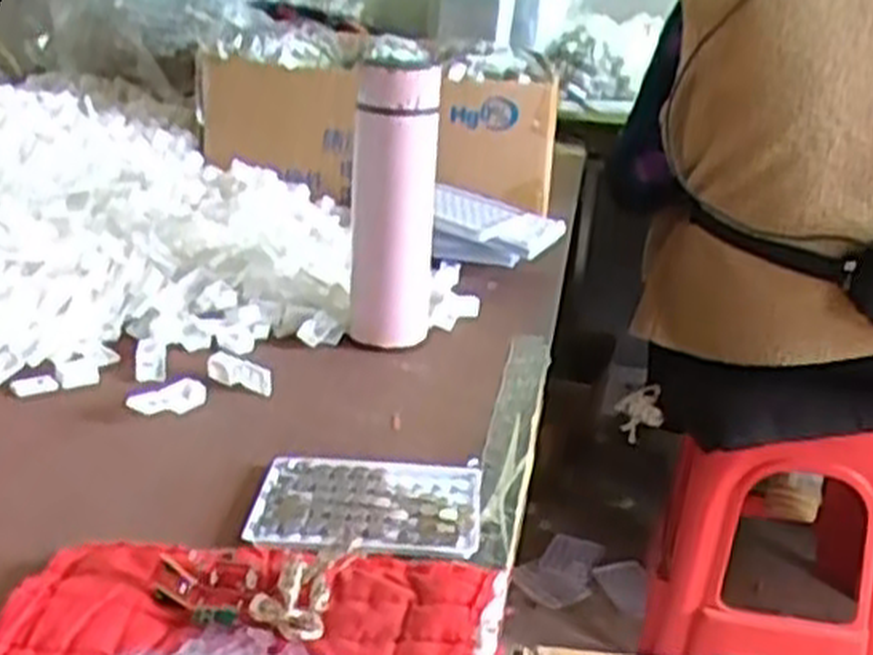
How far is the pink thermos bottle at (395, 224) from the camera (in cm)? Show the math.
Edges: (399, 69), (385, 349)
True span ≈ 22.7 cm
Span in the image = √((399 − 385)² + (349 − 69)²) = 280 px
Focal length ≈ 1030 px
Depth = focal length × true span / span in the image = 1030 × 22.7 / 280 = 83.5 cm
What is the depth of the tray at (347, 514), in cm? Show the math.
Edges: (254, 500), (480, 514)
True span ≈ 13.5 cm
Span in the image = √((480 − 254)² + (514 − 500)²) = 226 px
Depth = focal length × true span / span in the image = 1030 × 13.5 / 226 = 61.5 cm
